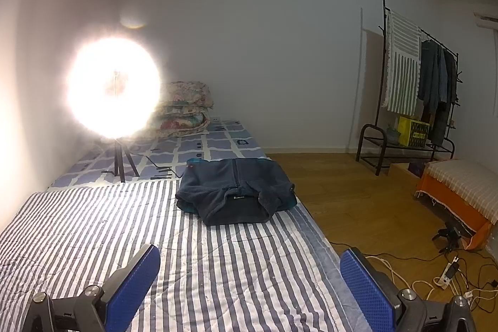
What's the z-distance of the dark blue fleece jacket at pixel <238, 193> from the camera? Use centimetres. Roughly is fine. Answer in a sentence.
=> The estimated depth of the dark blue fleece jacket at pixel <238, 193> from the camera is 52 centimetres.
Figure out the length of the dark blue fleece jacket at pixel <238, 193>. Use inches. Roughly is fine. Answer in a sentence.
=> In the real world, the longest dimension of the dark blue fleece jacket at pixel <238, 193> is about 12 inches.
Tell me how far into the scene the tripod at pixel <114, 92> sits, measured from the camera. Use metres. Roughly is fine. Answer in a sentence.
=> The tripod at pixel <114, 92> is at a depth of 0.60 metres.
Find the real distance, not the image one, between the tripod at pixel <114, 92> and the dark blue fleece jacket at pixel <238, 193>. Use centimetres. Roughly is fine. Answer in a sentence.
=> The segment joining the tripod at pixel <114, 92> and the dark blue fleece jacket at pixel <238, 193> has a length of 54 centimetres.
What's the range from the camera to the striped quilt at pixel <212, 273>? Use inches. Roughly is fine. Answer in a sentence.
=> The estimated depth of the striped quilt at pixel <212, 273> from the camera is 15 inches.
